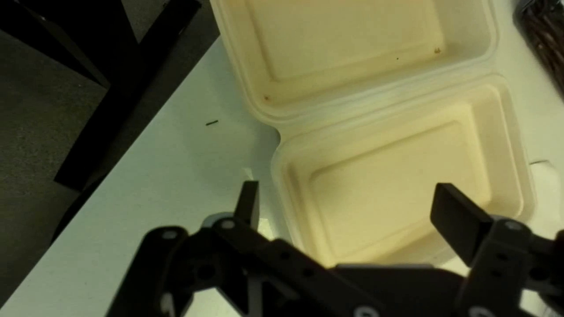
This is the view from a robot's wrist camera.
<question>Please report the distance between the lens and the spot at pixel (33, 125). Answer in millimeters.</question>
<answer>848 mm</answer>
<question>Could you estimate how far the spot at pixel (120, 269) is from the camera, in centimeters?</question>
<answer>22.2 cm</answer>
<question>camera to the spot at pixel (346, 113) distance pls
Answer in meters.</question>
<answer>0.237 m</answer>
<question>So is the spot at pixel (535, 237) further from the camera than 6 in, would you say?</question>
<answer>no</answer>
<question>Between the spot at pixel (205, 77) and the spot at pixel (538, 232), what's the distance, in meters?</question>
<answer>0.360 m</answer>
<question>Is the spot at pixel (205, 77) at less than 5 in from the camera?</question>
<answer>no</answer>
